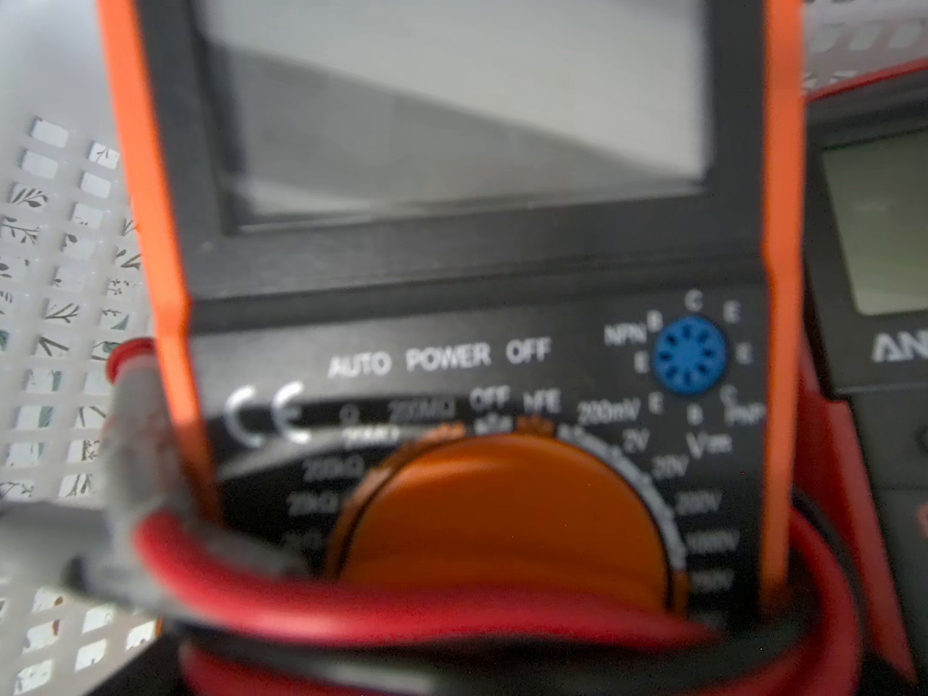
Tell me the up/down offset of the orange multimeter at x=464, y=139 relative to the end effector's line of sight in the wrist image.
80 millimetres up

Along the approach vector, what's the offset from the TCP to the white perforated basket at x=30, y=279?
approximately 68 millimetres

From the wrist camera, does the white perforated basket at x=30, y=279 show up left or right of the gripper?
left

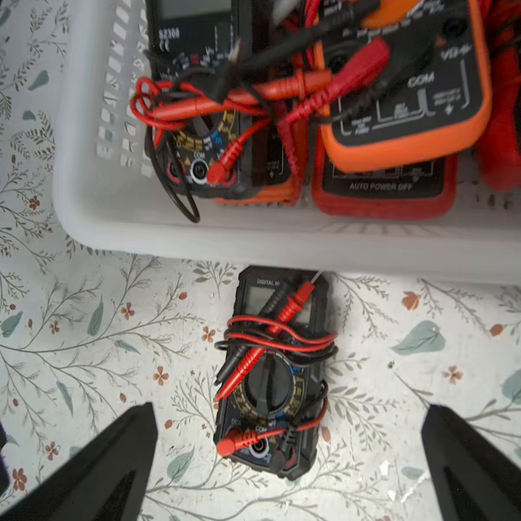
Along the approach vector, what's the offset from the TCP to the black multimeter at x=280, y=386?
approximately 72 millimetres

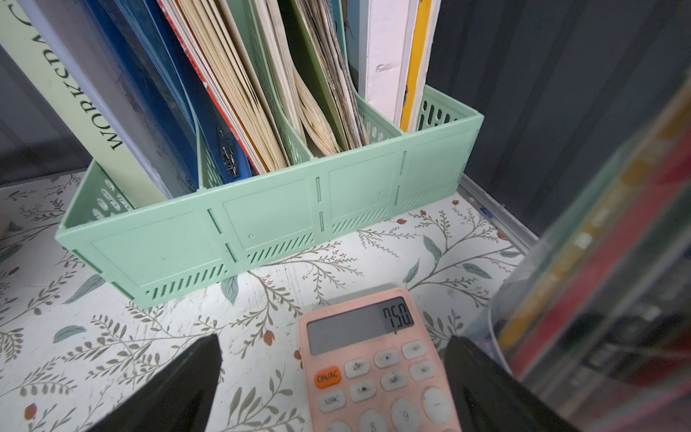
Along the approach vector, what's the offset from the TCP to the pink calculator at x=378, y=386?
approximately 31 millimetres

